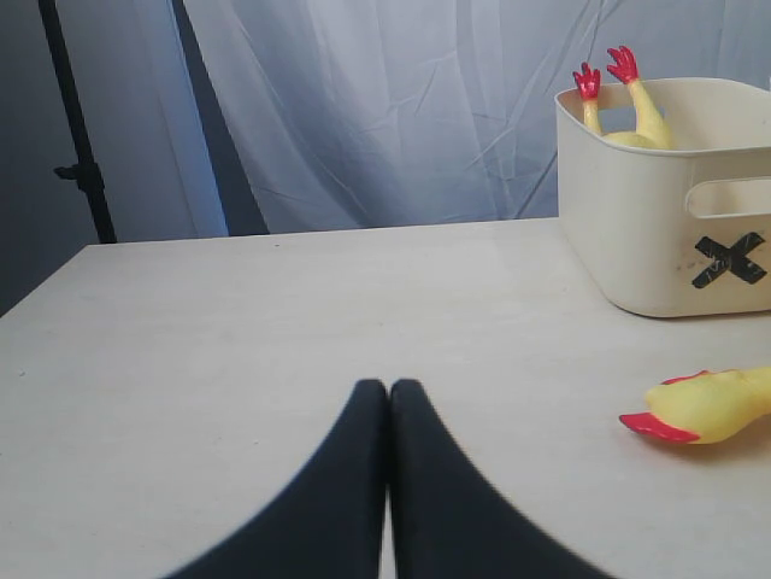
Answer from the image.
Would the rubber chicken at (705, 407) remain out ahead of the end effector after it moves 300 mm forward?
No

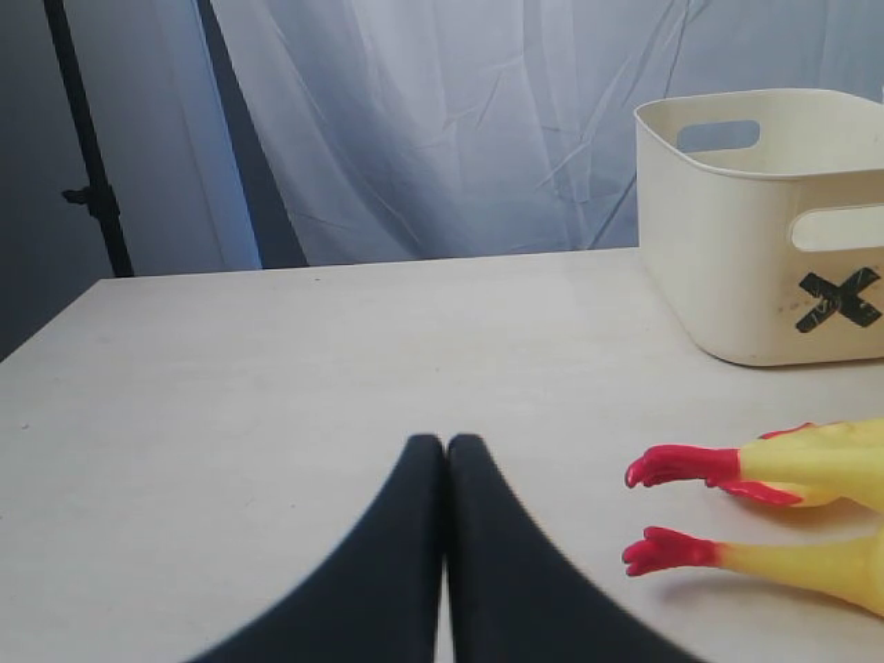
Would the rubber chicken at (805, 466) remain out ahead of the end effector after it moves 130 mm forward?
Yes

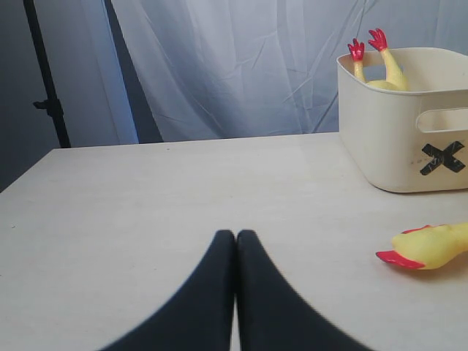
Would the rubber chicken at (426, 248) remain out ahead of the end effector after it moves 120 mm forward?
Yes

